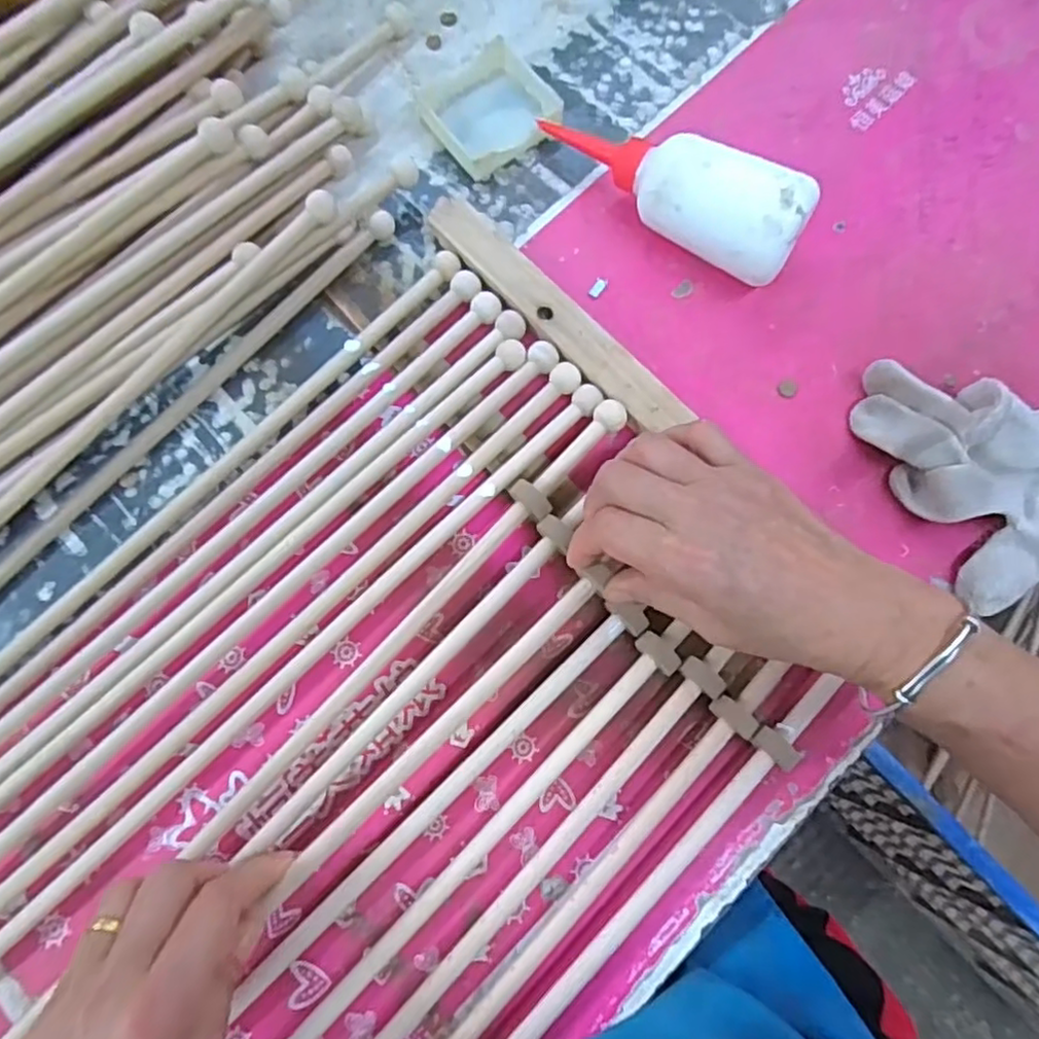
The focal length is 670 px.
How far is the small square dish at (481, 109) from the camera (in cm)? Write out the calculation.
Endpoints: (440, 143), (538, 74)
Real span: about 8.0 cm
Apparent span = sqrt((538 - 440)^2 + (143 - 74)^2) = 120 px
Distance = focal length * real span / apparent span = 670 * 8.0 / 120 = 44.7 cm
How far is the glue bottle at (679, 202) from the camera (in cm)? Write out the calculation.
Endpoints: (538, 118), (794, 246)
Real span: about 17.5 cm
Apparent span = sqrt((794 - 538)^2 + (246 - 118)^2) = 286 px
Distance = focal length * real span / apparent span = 670 * 17.5 / 286 = 41.0 cm
